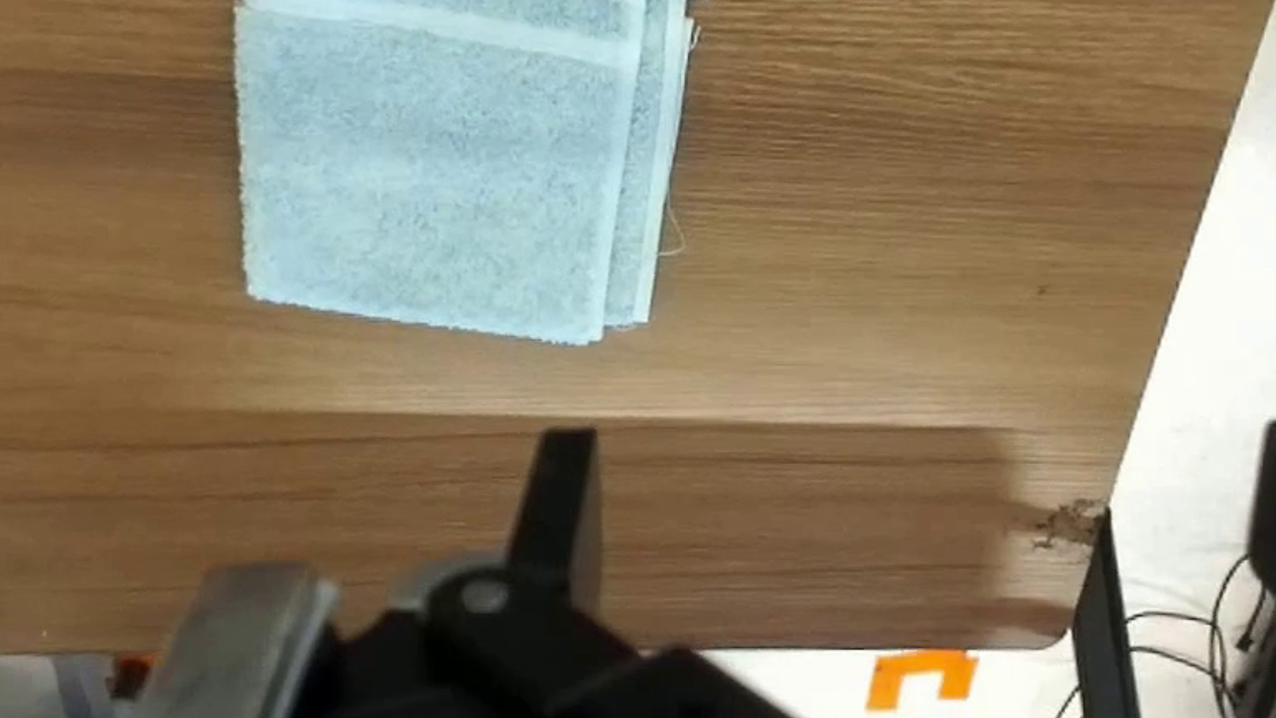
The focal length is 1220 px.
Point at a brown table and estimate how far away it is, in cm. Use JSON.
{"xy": [881, 153], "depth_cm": 53.1}
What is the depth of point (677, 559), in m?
0.649
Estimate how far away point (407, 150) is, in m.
0.498
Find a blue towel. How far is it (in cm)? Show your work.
Position in the image: (441, 135)
Endpoints: (237, 96), (673, 155)
Size in pixels = sqrt((673 - 237)**2 + (155 - 96)**2) = 440 px
Actual size ~ 17.5 cm
Depth = focal length * actual size / size in pixels = 1220 * 17.5 / 440 = 48.5 cm
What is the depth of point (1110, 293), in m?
0.578
